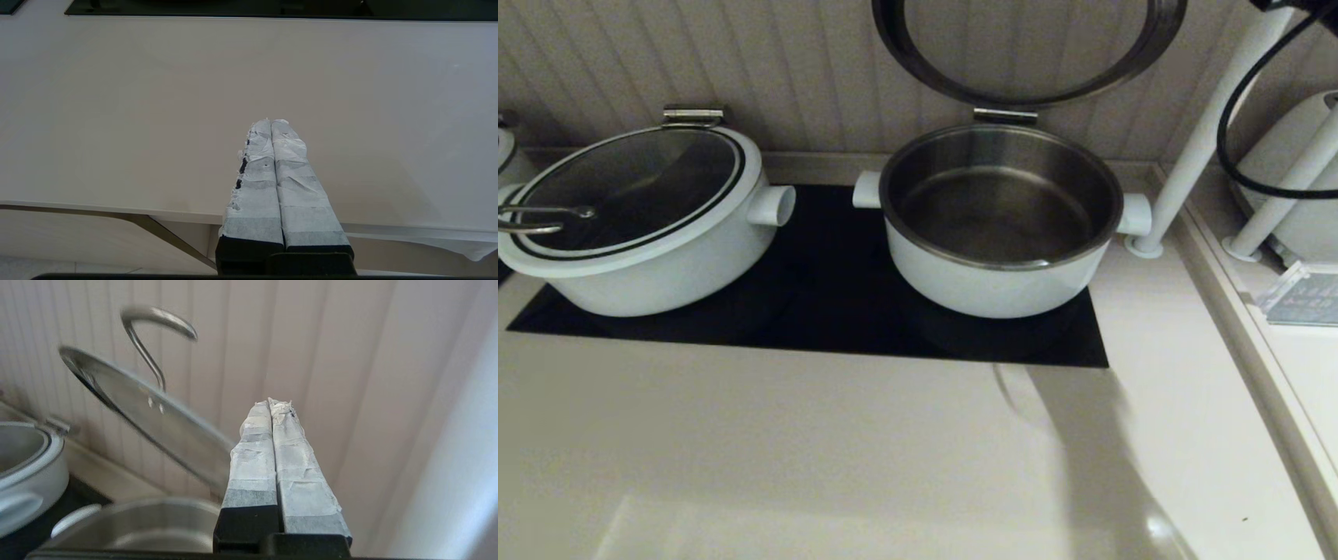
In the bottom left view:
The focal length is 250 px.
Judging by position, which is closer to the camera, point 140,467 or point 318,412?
point 318,412

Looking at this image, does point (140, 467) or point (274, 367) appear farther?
point (140, 467)

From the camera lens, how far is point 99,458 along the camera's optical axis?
71.7 cm

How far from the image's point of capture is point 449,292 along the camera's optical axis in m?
0.25

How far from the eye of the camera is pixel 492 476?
27.4cm

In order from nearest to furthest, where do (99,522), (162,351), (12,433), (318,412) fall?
(318,412)
(99,522)
(162,351)
(12,433)

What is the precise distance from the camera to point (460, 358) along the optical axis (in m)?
0.26

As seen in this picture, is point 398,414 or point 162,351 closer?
point 398,414

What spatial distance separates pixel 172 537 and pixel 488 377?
1.724 ft

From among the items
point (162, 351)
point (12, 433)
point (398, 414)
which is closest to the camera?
point (398, 414)

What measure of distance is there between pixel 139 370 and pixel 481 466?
1.908 feet

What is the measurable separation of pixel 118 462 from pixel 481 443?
0.76m

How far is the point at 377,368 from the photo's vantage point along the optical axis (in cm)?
30.2

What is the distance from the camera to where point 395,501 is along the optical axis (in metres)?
0.34

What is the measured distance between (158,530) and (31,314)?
2.293ft

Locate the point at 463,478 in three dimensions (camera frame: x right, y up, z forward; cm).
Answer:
(25.3, -6.8, 28.9)

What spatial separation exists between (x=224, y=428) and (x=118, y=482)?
1.241 feet

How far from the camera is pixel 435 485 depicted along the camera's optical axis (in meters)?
0.31

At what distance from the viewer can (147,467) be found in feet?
2.06

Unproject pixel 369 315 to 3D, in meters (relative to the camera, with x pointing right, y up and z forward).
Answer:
(0.143, 0.125, 0.292)

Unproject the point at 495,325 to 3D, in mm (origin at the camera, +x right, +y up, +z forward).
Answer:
(243, 95, 242)

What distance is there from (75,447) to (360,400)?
2.661 feet

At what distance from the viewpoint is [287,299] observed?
33.5 cm
